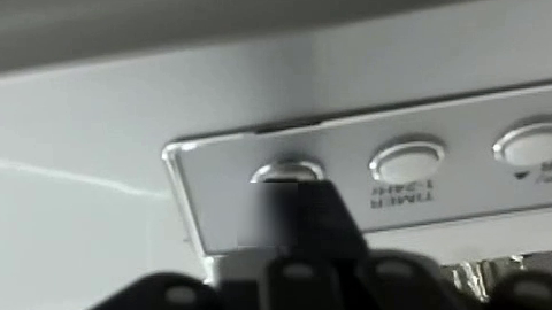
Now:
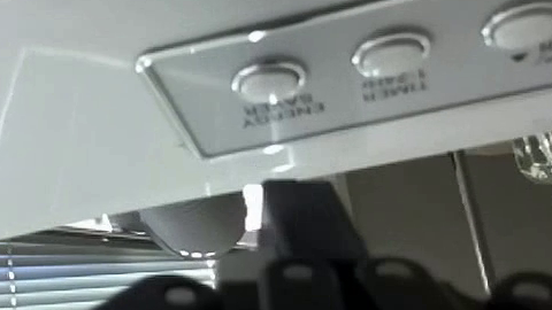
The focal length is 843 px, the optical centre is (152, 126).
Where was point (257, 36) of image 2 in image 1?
[281, 133]
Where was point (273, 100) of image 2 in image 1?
hidden
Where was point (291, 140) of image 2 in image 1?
hidden
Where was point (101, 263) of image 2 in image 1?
out of view
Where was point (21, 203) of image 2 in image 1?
[7, 292]
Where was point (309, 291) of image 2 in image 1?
on the gripper
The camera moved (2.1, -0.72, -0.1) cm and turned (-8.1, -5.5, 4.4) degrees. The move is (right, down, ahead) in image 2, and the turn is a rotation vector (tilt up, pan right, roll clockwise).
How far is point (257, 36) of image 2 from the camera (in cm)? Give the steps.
Match in image 1: (281, 133)
Lens distortion: small
With the camera's turn undone = (281, 133) rotated by (8.1, 5.5, -4.4) degrees = (363, -1)
Disparity in x = 363 - 257 = 106 px
Pixels from centre = 363 - 152 = 211 px
Depth = (focal length * move right - pixels from centre * move ahead) / disparity = (843 * 2.1 - 211 * (-0.1)) / 106 = (1770.3 - (-21.1)) / 106 = 1791.4 / 106 = 16.9 cm
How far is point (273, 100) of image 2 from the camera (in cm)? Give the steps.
Match in image 1: hidden, so can't triangulate
Depth by eye ≈ 18.6 cm
